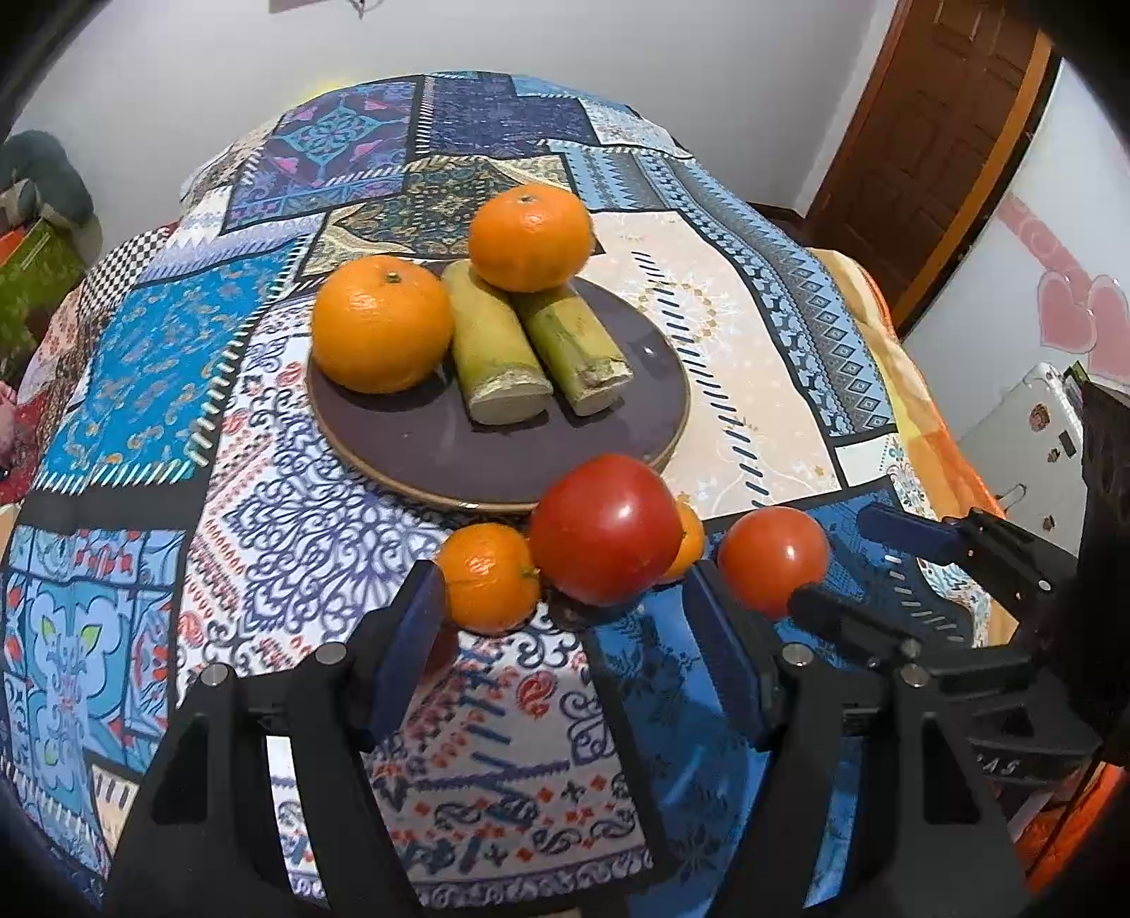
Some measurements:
The big tomato at pixel x=606, y=530 width in inches? Answer in JSON.
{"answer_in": 1.8}

From the big tomato at pixel x=606, y=530, how far is the brown plate at pixel x=414, y=441 in inches? Answer in JSON.
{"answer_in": 3.9}

What's nearer the camera in this picture, the big tomato at pixel x=606, y=530 or the brown plate at pixel x=414, y=441? Answer in JSON.
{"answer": "big tomato"}

